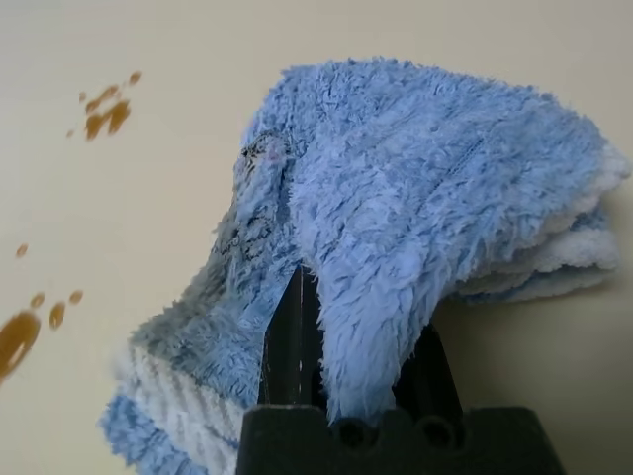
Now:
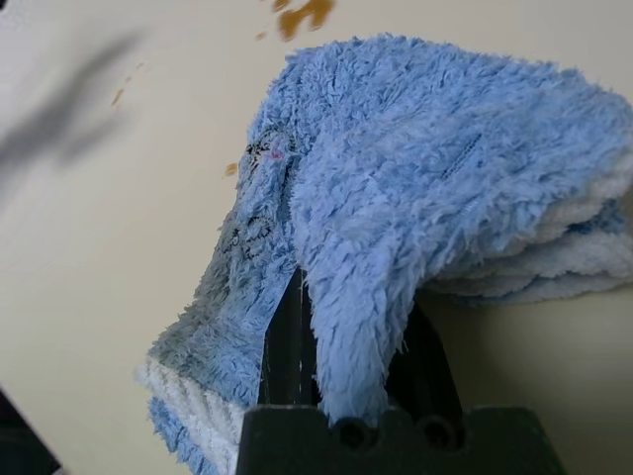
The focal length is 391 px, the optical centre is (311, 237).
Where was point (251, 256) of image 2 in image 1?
moved
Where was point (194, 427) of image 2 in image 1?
moved
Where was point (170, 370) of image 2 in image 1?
moved
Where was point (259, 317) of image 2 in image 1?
moved
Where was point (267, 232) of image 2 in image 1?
moved
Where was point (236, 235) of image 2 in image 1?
moved
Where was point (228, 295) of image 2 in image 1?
moved
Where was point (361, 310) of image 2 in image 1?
moved
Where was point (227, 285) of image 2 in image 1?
moved
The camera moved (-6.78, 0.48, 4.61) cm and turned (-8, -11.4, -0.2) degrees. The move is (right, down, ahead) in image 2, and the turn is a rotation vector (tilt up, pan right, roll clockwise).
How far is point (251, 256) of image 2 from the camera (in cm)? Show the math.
Same point in image 1: it moved, so can't triangulate
Depth by eye ≈ 11.0 cm
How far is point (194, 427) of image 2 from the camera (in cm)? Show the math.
Same point in image 1: it moved, so can't triangulate
Depth by eye ≈ 9.8 cm
